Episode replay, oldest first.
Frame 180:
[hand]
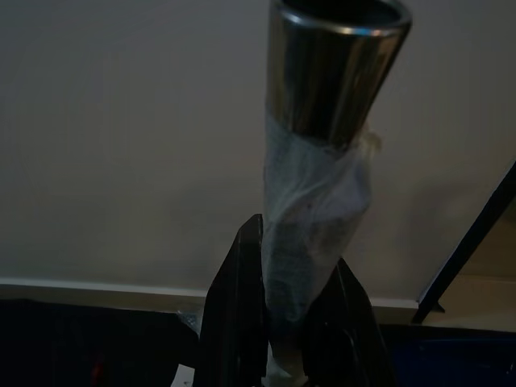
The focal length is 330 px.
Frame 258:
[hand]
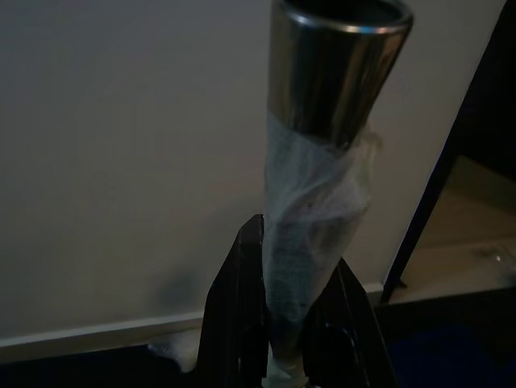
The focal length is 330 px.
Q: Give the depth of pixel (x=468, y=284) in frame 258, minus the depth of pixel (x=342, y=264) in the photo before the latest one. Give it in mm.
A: 787
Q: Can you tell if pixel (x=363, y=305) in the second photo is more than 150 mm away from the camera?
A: nope
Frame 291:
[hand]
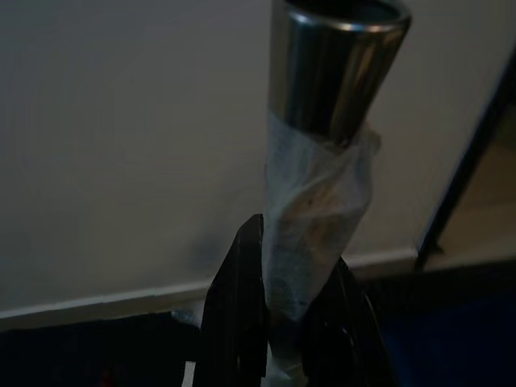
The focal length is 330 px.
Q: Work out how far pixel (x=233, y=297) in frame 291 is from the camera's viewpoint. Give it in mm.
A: 64
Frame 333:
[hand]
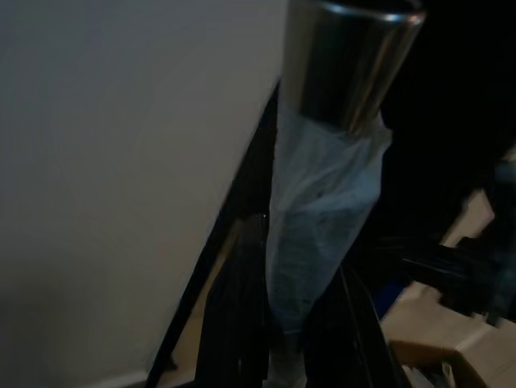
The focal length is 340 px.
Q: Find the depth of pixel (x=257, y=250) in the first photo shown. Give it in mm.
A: 74
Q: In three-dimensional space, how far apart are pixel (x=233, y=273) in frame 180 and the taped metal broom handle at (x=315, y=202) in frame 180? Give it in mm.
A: 27
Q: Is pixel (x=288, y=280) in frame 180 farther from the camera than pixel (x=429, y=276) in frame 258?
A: nope
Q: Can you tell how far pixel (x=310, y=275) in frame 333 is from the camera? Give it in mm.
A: 62
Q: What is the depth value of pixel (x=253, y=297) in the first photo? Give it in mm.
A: 65
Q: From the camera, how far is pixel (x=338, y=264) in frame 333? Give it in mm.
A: 63
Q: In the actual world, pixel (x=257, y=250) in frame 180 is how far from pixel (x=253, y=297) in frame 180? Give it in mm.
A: 12
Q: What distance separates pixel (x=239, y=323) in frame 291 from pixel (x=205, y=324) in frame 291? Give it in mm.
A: 7
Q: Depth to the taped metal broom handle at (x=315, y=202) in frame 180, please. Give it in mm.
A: 54
